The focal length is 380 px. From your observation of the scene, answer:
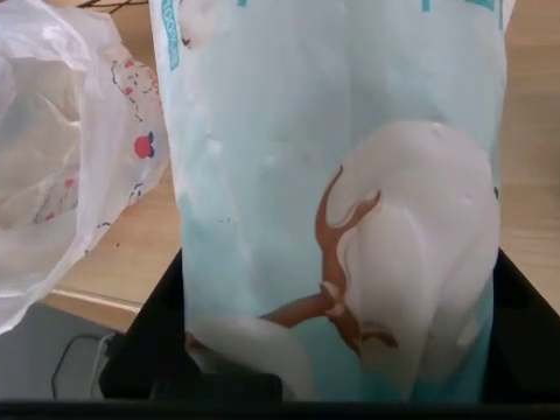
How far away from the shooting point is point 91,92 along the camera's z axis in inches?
14.94

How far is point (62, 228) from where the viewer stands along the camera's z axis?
1.446 feet

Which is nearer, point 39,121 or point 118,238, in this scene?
point 118,238

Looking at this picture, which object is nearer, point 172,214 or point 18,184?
point 172,214

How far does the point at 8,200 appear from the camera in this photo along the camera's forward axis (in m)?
0.510

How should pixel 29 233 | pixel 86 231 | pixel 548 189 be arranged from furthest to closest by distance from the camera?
pixel 29 233 → pixel 86 231 → pixel 548 189

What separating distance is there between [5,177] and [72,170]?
0.291ft

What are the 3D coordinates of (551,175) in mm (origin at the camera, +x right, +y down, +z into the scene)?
(205, -26, 275)

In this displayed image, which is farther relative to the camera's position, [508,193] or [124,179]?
[124,179]

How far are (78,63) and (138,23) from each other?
20.7 centimetres

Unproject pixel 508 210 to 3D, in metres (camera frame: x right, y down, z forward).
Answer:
(0.170, 0.000, 0.273)

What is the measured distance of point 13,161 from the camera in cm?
51.8

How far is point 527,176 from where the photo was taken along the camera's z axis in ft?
0.920

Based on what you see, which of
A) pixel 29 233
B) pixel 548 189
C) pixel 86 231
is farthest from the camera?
pixel 29 233

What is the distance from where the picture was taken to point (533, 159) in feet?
0.935

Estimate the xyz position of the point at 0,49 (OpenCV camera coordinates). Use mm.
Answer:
(-315, -182, 452)

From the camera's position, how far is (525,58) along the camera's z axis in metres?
0.330

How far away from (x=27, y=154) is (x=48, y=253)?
7.47 inches

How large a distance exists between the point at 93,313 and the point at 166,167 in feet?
0.539

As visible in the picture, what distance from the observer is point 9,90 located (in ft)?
1.621

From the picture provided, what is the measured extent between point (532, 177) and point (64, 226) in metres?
0.464

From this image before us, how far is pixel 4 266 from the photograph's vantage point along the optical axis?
40.6 cm

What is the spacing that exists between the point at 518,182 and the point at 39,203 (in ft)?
1.735
